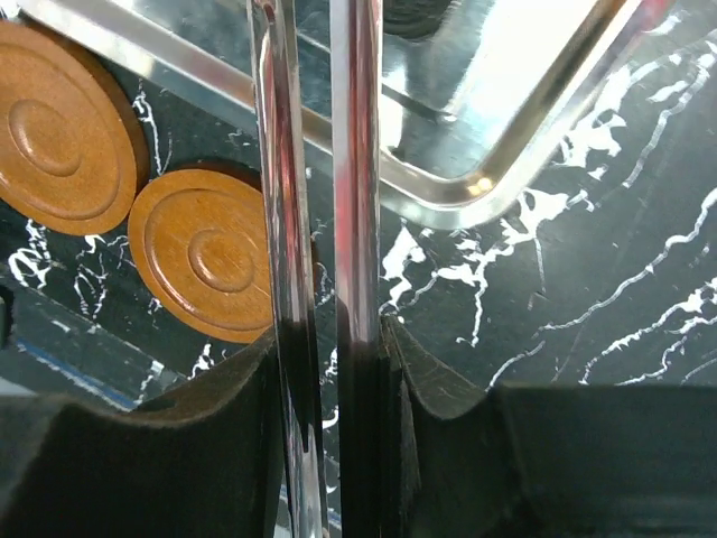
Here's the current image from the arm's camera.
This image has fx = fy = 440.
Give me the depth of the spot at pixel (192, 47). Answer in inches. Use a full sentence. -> The picture puts the spot at pixel (192, 47) at a depth of 7.7 inches.
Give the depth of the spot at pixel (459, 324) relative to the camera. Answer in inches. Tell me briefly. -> The depth of the spot at pixel (459, 324) is 9.5 inches.
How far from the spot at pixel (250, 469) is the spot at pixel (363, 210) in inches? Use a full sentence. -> The 3D distance between the spot at pixel (363, 210) and the spot at pixel (250, 469) comes to 2.0 inches.
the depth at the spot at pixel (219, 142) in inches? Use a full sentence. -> The z-distance from the camera to the spot at pixel (219, 142) is 8.5 inches.
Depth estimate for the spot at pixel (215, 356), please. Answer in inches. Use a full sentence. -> The spot at pixel (215, 356) appears at a camera distance of 11.8 inches.
